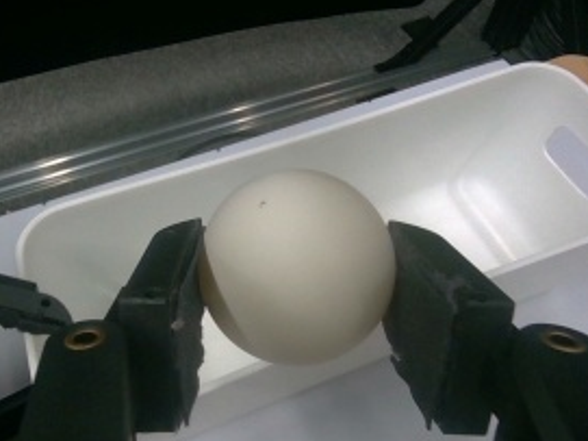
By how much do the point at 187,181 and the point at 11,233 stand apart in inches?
6.23

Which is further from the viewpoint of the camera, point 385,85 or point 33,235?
point 385,85

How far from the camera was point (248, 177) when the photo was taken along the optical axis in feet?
0.747

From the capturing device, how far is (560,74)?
0.823 ft

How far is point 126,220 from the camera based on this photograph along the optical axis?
215mm

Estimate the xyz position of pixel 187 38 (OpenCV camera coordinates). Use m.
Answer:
(-0.265, -0.453, 1.162)

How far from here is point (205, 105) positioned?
1.206 m

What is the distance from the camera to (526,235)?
0.298 m

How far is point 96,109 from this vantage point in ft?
3.803

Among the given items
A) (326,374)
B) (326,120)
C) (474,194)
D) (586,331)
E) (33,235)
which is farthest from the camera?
(326,120)

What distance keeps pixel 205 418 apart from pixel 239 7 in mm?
1130

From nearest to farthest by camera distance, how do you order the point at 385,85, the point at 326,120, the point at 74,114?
the point at 326,120 < the point at 74,114 < the point at 385,85

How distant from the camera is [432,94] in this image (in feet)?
0.793

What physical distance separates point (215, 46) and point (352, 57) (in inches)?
14.66

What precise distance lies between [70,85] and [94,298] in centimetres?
113.9

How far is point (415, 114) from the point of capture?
24.6 cm

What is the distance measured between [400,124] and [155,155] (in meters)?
0.991

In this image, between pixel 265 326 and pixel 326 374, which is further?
pixel 326 374

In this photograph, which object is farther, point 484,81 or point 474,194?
point 474,194

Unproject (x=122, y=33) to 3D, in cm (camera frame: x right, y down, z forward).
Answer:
(-39.8, -43.3, 106.9)

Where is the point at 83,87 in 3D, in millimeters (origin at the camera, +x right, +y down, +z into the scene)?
(-551, -347, 1192)

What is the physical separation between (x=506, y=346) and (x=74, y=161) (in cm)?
117.4

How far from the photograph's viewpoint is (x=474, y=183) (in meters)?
0.319
